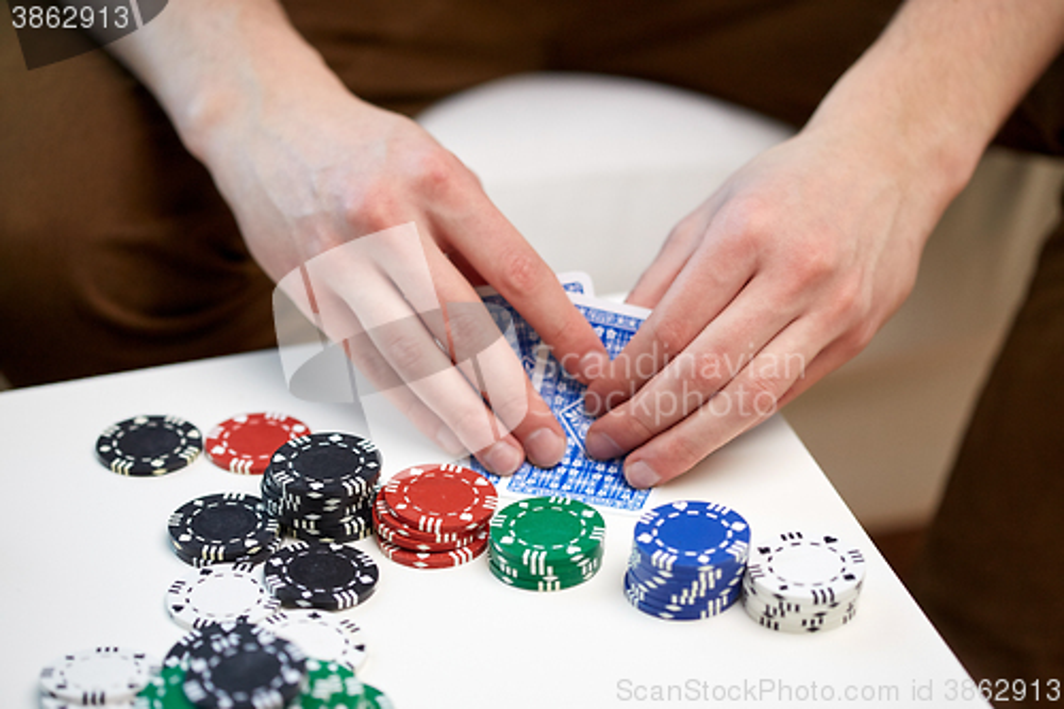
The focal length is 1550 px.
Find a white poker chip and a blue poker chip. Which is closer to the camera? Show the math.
White poker chip: at (96, 678), depth ~ 48.3 cm
Blue poker chip: at (692, 537), depth ~ 53.4 cm
Comparison: 48.3 < 53.4
Answer: white poker chip
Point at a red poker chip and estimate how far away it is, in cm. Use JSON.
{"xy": [441, 499], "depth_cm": 56.4}
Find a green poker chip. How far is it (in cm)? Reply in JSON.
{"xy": [547, 533], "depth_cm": 54.8}
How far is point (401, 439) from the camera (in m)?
0.63
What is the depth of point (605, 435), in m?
0.61
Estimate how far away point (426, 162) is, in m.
0.61
